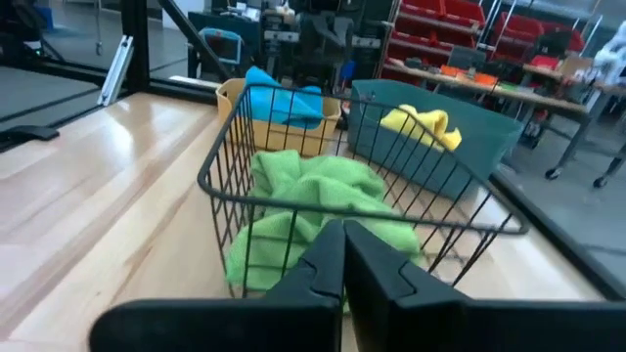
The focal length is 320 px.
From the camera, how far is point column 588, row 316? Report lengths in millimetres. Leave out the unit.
35
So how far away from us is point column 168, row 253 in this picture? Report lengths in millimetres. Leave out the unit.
288
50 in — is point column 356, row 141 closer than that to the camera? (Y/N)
Y
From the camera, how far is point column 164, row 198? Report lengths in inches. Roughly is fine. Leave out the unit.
14
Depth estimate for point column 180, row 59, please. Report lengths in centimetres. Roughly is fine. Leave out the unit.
346
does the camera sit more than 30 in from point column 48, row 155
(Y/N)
N
